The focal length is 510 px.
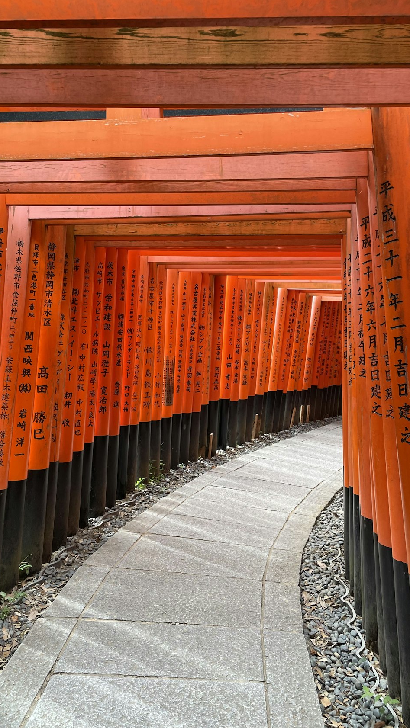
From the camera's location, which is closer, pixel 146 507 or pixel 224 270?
pixel 146 507

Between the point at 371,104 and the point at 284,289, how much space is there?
1002 cm

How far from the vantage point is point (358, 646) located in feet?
11.8

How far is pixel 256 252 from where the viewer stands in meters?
6.53

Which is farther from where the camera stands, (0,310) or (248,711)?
(0,310)

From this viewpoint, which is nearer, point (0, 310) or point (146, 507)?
point (0, 310)

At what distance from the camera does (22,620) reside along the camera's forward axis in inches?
154

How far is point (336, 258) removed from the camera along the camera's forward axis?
6.87 meters

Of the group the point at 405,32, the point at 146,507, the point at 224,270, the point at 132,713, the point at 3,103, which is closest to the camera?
the point at 405,32

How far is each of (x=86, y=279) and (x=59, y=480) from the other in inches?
87.5

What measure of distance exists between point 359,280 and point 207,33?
2.66m

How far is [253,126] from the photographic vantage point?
2.93 meters

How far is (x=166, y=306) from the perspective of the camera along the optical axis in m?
8.17

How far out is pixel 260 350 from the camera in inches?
449

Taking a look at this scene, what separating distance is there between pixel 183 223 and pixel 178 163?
1727mm

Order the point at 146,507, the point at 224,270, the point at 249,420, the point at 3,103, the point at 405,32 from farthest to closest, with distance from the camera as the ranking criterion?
the point at 249,420
the point at 224,270
the point at 146,507
the point at 3,103
the point at 405,32

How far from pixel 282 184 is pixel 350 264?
1.32 meters

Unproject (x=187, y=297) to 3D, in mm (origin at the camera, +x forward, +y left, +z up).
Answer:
(8621, 292, 1119)

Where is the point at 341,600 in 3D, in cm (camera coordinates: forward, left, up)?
(426, -114, -197)

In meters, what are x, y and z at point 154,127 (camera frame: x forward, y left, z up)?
(3.07, 0.30, 1.42)

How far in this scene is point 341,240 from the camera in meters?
5.15

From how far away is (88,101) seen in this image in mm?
2188

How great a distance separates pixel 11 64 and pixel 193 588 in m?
3.90
